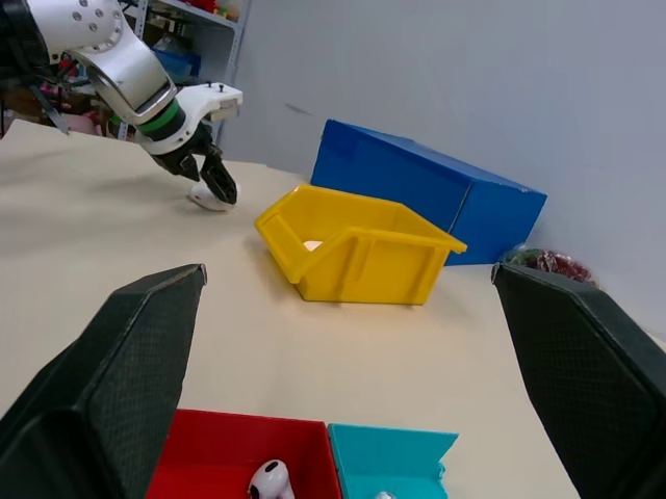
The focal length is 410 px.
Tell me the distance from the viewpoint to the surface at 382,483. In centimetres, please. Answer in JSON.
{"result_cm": 21.2}

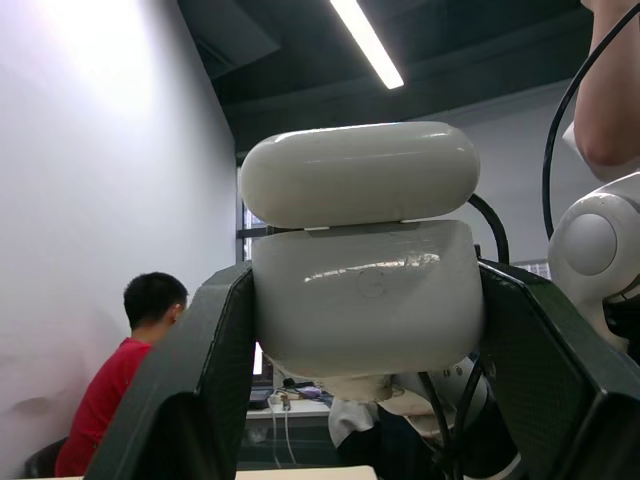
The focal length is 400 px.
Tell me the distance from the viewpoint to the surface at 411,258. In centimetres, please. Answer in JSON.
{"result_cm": 8.9}

